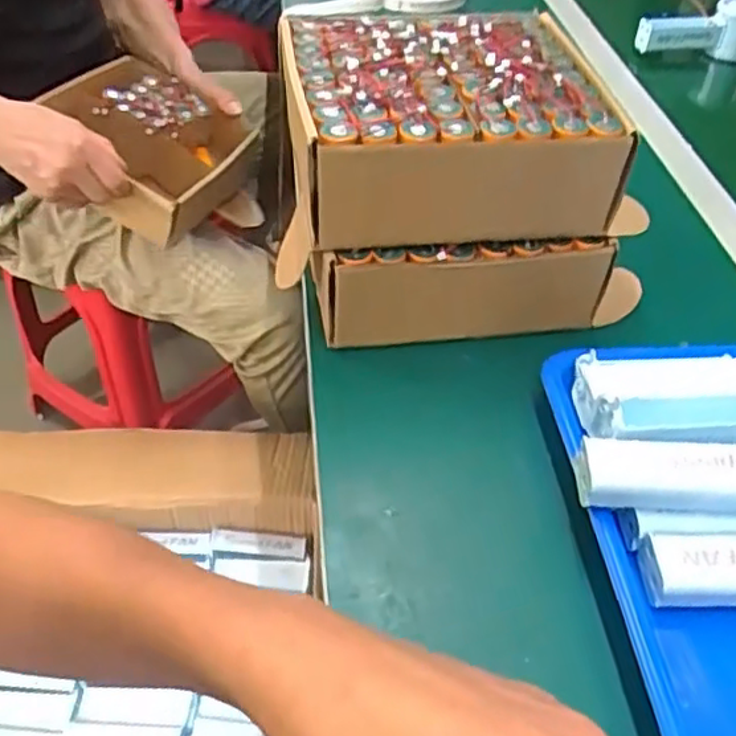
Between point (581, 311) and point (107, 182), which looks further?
point (107, 182)

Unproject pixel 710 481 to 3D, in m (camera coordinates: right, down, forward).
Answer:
(0.175, 0.058, 0.383)

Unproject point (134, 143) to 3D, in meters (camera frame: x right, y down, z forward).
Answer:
(-0.263, -0.253, 0.858)

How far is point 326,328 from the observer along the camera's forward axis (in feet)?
1.658

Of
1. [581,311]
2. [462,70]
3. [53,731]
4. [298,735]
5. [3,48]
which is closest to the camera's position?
[298,735]

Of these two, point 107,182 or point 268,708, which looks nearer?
point 268,708

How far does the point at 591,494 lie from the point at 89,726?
1.746 ft

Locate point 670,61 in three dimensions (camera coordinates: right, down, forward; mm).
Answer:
(352, -357, 871)

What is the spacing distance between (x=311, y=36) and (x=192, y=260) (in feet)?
1.467

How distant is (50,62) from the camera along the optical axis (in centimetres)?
92.7

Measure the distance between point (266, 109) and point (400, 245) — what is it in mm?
804

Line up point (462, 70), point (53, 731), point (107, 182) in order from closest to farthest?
1. point (462, 70)
2. point (53, 731)
3. point (107, 182)

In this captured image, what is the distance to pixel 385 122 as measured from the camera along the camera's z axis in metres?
0.424

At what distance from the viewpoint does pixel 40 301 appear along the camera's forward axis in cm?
137.9

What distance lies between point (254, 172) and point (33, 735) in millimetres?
821

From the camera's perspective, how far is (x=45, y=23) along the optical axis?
0.876 metres

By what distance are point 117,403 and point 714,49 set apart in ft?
3.544

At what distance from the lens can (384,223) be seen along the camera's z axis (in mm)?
454

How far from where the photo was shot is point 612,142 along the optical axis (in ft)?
1.419

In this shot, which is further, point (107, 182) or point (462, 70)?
point (107, 182)

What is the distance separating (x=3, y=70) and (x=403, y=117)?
0.725 meters

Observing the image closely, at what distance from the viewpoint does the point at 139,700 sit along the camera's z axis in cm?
69.2

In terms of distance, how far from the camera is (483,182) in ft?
1.451
